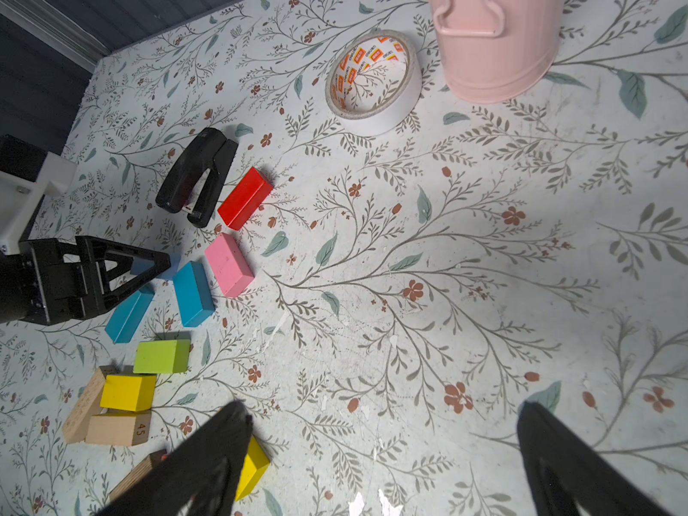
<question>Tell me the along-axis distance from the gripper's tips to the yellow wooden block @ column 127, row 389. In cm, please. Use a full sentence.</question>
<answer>Counting only the direction the gripper points, the yellow wooden block @ column 127, row 389 is ahead of the jaw tips by 14.1 centimetres.</answer>
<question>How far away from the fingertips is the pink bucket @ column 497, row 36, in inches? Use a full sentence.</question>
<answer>The separation between the fingertips and the pink bucket @ column 497, row 36 measures 8.5 inches.</answer>
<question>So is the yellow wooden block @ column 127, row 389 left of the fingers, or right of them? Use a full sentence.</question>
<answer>Compared with the jaws, the yellow wooden block @ column 127, row 389 is off to the left.</answer>
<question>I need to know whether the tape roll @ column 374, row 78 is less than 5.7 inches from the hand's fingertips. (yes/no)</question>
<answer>No.</answer>
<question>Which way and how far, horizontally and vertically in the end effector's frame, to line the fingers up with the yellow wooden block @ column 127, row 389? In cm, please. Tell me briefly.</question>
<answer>You'd move 26.6 centimetres left and 16.1 centimetres down.</answer>
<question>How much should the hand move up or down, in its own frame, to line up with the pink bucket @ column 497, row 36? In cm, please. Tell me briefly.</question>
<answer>Move the gripper 12.1 centimetres up.</answer>
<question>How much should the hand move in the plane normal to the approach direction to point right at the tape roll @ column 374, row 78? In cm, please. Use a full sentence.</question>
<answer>It's 1.5 centimetres left and 10.5 centimetres up in the gripper's frame.</answer>
